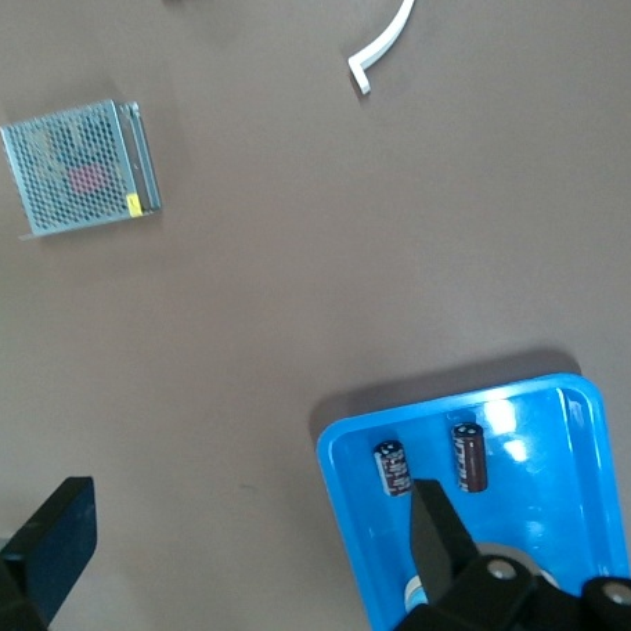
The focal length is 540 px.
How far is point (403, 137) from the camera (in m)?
0.465
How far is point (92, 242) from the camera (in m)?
0.524
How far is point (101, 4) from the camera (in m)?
0.465
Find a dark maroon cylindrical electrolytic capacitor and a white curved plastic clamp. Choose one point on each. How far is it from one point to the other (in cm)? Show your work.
Dark maroon cylindrical electrolytic capacitor: pixel (468, 433), depth ~ 50.4 cm
White curved plastic clamp: pixel (379, 46), depth ~ 42.7 cm
Offset in the image plane ~ 34.2 cm
Depth offset = 50.4 - 42.7 = 7.7 cm
Total distance = sqrt(offset in the image plane**2 + depth offset**2) = sqrt(34.2**2 + 7.7**2) = 35.1 cm
